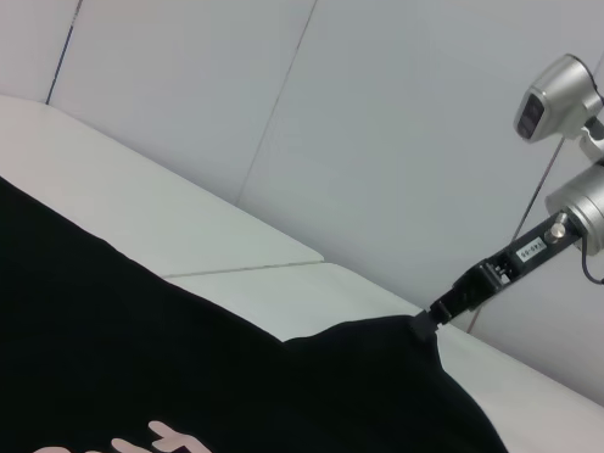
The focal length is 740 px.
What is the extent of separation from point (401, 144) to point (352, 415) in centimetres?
47.5

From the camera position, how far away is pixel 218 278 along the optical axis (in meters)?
0.727

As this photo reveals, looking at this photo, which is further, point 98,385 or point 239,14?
point 239,14

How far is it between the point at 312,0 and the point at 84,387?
679mm

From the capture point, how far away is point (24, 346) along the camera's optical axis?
449mm

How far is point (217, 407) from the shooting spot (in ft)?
1.560

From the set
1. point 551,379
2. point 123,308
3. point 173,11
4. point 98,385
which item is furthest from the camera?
point 173,11

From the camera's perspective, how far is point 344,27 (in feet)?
3.129

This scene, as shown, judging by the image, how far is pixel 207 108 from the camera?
105.4 cm

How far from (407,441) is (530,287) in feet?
1.325

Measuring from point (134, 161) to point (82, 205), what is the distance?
0.941 feet

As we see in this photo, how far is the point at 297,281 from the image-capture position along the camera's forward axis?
821mm

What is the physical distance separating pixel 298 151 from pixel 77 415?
638 mm

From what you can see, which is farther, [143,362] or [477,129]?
[477,129]

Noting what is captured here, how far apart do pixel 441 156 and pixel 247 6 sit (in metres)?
0.341

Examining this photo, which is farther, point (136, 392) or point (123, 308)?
point (123, 308)

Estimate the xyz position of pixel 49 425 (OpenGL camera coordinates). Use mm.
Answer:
(-132, -104, -387)

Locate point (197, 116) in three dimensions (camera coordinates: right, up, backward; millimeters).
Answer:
(-150, 159, -1062)

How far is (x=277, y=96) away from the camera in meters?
1.006

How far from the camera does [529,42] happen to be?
0.853 metres

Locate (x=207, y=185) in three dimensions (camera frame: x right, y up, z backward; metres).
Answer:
(-0.136, 0.059, -1.066)

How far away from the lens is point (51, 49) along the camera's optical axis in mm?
1124

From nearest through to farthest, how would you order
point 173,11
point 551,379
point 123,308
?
point 123,308 < point 551,379 < point 173,11
